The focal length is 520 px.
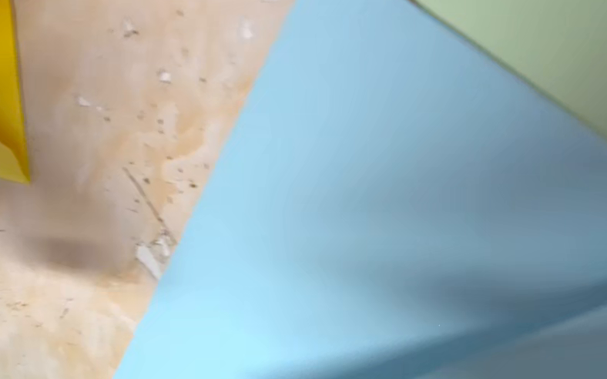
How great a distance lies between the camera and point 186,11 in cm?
15.8

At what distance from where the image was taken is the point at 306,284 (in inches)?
5.76

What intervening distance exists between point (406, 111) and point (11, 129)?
19.2 cm

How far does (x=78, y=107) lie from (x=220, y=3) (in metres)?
0.084

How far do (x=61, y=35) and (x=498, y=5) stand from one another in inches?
6.37

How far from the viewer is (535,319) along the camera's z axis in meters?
0.115

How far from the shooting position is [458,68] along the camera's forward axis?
0.382ft

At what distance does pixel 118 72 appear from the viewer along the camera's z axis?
0.591 ft

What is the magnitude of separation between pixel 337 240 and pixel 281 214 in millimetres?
18

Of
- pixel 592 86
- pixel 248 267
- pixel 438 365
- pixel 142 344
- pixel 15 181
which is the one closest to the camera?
pixel 592 86

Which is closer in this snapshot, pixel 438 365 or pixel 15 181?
pixel 438 365

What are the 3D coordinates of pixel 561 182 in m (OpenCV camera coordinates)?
(0.048, -0.001, 0.109)

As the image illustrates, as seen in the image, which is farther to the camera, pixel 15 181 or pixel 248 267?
pixel 15 181

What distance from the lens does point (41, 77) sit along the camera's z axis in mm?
210

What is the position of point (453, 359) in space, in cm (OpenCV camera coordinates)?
(3.4, 3.7, 12.5)

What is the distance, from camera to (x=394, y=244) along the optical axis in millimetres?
130

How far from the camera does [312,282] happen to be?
0.145 m

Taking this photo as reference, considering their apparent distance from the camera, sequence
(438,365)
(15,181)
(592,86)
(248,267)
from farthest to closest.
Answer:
(15,181) > (248,267) > (438,365) > (592,86)

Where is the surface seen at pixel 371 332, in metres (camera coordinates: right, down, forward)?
(0.016, 0.035, 0.137)

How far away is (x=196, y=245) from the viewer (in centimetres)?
17.0

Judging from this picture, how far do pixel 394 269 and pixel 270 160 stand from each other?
0.044 meters

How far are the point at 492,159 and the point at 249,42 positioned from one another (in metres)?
0.071

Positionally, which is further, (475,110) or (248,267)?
(248,267)
